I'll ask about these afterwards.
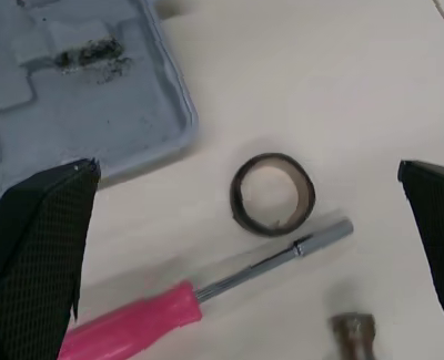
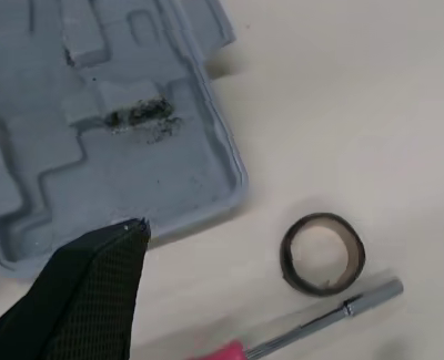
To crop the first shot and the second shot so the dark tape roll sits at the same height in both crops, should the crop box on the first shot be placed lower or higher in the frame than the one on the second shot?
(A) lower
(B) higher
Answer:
B
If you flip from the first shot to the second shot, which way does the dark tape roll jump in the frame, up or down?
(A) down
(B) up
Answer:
A
